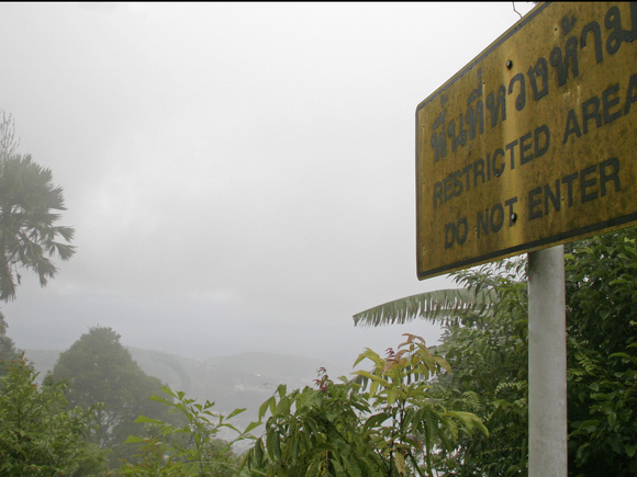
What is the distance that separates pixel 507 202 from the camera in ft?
4.36

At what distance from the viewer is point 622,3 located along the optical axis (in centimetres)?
112

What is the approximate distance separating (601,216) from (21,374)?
12.5ft

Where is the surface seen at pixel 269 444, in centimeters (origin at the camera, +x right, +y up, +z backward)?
(-17, -70, -150)

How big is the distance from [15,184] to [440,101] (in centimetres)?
2822

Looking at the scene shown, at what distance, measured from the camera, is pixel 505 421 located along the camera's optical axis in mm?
2572

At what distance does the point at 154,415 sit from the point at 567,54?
25.6m

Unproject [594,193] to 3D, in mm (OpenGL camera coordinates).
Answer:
(650, 107, -1091)

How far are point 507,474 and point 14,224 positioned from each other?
28.4 meters

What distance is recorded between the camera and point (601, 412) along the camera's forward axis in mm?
2279

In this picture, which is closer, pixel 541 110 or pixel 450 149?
pixel 541 110

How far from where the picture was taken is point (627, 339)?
2.48m

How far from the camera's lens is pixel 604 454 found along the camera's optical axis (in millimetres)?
2360

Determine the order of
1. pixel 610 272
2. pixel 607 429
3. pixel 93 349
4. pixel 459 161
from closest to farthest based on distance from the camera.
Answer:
pixel 459 161 → pixel 607 429 → pixel 610 272 → pixel 93 349

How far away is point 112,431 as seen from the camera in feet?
69.3

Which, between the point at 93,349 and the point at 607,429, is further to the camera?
the point at 93,349

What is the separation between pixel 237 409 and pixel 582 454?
1.70m

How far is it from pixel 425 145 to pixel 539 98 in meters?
0.52

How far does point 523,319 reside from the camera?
2.60 meters

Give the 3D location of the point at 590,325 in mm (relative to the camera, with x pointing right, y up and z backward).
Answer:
(1652, -530, -2814)

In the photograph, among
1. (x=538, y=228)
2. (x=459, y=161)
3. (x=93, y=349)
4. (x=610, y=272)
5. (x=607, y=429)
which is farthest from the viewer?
(x=93, y=349)

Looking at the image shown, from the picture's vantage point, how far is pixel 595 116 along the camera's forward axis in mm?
1118
